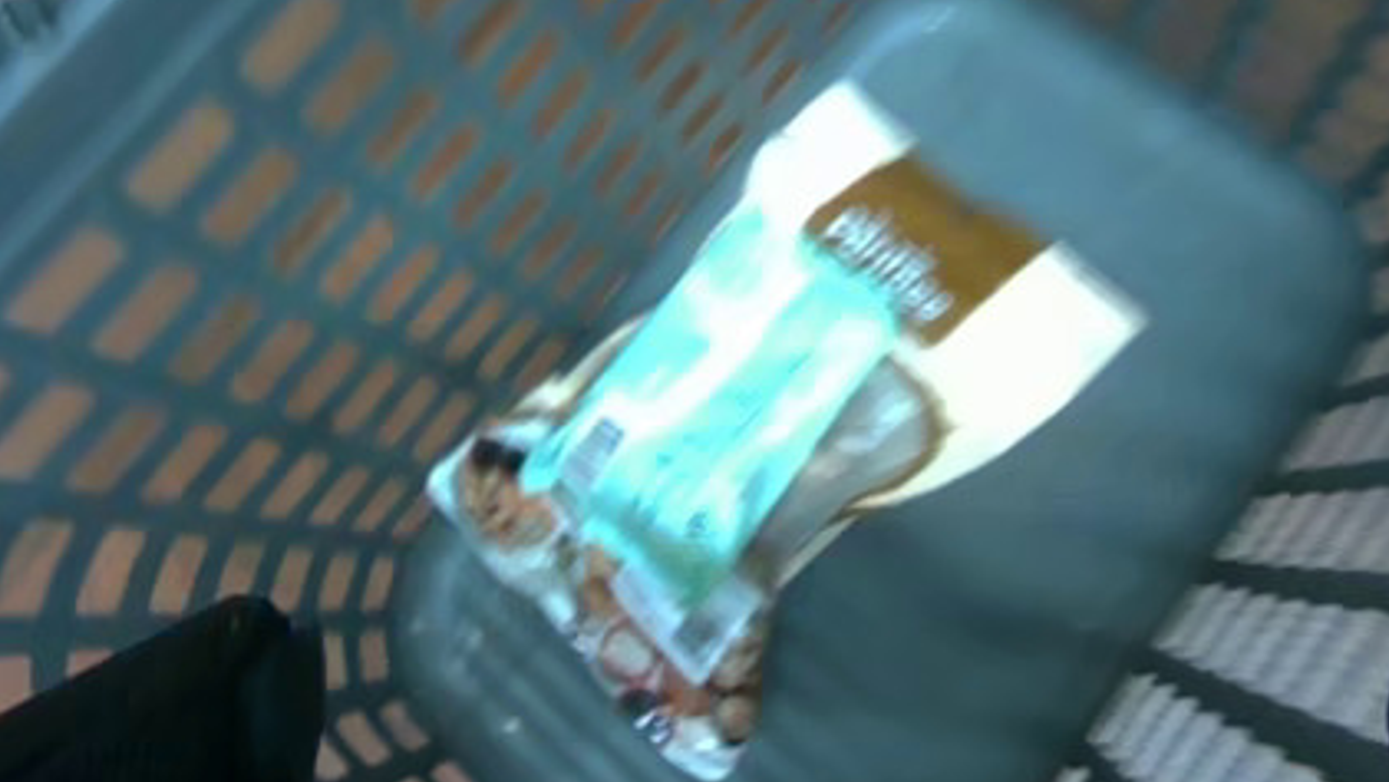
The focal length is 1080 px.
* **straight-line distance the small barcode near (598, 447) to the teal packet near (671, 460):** 2.6 centimeters
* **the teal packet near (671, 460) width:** 7.2 centimeters
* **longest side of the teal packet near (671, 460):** 12.2 centimeters
